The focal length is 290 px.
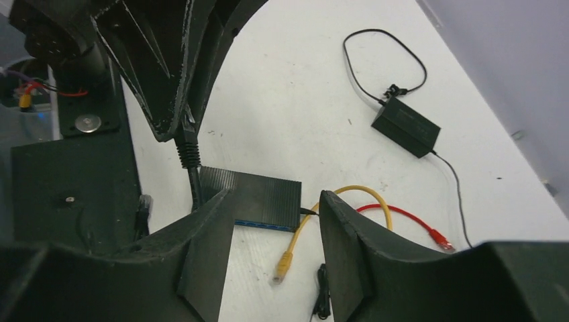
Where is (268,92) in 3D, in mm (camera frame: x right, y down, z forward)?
(-24, -116, 495)

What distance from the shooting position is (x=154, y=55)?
16.8cm

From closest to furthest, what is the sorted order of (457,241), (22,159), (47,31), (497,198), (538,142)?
(47,31), (22,159), (457,241), (497,198), (538,142)

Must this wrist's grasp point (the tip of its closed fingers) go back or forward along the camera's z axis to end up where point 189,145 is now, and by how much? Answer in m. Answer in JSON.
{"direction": "forward", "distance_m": 0.024}

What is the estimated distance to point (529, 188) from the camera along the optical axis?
0.55 meters

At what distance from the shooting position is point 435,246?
44.4 cm

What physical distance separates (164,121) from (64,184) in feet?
0.91

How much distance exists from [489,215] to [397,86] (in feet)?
0.91

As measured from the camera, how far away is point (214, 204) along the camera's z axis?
4.65 inches

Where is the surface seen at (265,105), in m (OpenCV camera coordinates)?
(-0.028, -0.091, 0.481)

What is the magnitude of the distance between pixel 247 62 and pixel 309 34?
0.521 feet

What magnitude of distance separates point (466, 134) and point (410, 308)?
62.3 centimetres

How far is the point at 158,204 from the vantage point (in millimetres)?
374

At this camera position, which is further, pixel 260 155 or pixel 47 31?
pixel 260 155

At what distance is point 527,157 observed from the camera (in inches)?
23.48

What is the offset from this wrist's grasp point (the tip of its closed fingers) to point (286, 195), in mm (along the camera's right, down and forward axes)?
(8, 29, 244)

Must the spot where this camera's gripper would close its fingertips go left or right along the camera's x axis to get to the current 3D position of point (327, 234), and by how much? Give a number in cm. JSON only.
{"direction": "right", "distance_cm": 2.2}

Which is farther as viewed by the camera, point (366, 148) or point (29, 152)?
point (366, 148)

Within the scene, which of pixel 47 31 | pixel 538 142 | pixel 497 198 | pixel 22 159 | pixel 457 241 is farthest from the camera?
pixel 538 142

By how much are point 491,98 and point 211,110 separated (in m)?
0.61

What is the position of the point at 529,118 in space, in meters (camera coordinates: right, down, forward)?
(0.514, -0.088, 0.597)

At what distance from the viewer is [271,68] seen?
52.1cm

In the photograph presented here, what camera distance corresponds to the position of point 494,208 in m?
0.50

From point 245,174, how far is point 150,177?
0.13 m

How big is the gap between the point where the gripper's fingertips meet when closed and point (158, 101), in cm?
8.9

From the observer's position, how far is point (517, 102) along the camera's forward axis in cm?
61.2

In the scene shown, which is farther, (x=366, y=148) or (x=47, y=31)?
(x=366, y=148)
